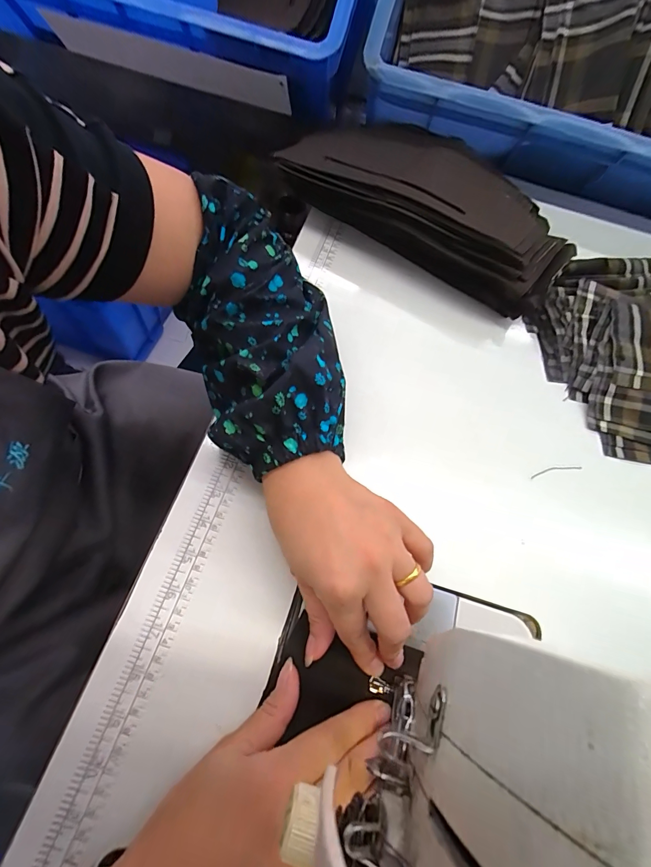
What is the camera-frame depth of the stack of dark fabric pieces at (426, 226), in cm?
40.9
